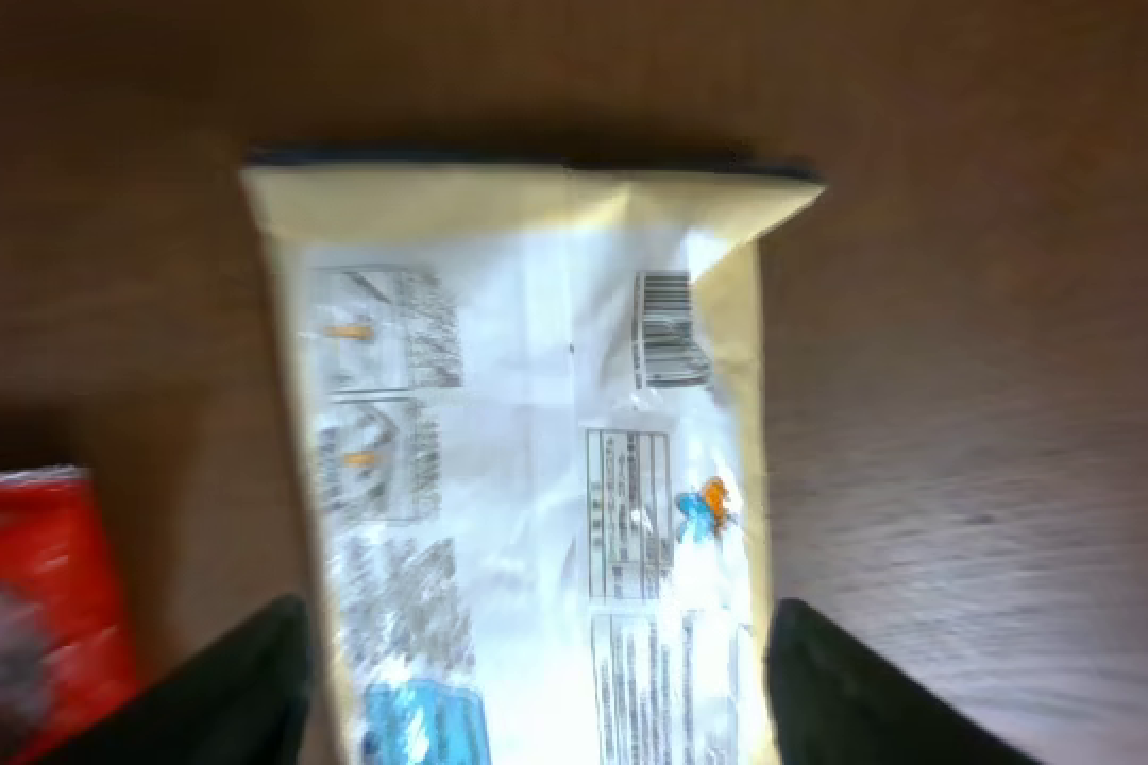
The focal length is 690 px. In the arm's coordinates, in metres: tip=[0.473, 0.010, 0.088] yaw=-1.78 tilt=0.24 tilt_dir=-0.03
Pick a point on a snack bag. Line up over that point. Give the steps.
Snack bag: pixel (456, 457)
Spot straight below the gripper: (555, 437)
Error right in the picture ≈ -0.027 m
Error up in the picture ≈ -0.004 m
Picture right, in the arm's axes = (cos(yaw), sin(yaw)) = (cos(-1.78), sin(-1.78)) = (-0.208, -0.978)
Picture up, in the arm's axes = (-sin(yaw), cos(yaw)) = (0.978, -0.208)
Move = error right · picture right + error up · picture up = -0.027 · (-0.208, -0.978) + (-0.004) · (0.978, -0.208) = (0.002, 0.027) m
Goal = tip + move = (0.473, 0.010) + (0.002, 0.027) = (0.475, 0.037) m
Distance to move = √(0.002² + 0.027²) = 0.027 m
Lined up to begin with (within 0.02 m)? 0.027 ≥ 0.02, so no
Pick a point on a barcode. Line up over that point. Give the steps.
Barcode: pixel (655, 309)
Spot straight below the gripper: (555, 437)
Error right in the picture ≈ 0.025 m
Error up in the picture ≈ 0.037 m
Picture right, in the arm's axes = (cos(yaw), sin(yaw)) = (cos(-1.78), sin(-1.78)) = (-0.208, -0.978)
Picture up, in the arm's axes = (-sin(yaw), cos(yaw)) = (0.978, -0.208)
Move = error right · picture right + error up · picture up = 0.025 · (-0.208, -0.978) + 0.037 · (0.978, -0.208) = (0.031, -0.032) m
Goal = tip + move = (0.473, 0.010) + (0.031, -0.032) = (0.504, -0.022) m
Distance to move = √(0.031² + (-0.032)²) = 0.045 m
Lined up to begin with (within 0.02 m)? 0.045 ≥ 0.02, so no
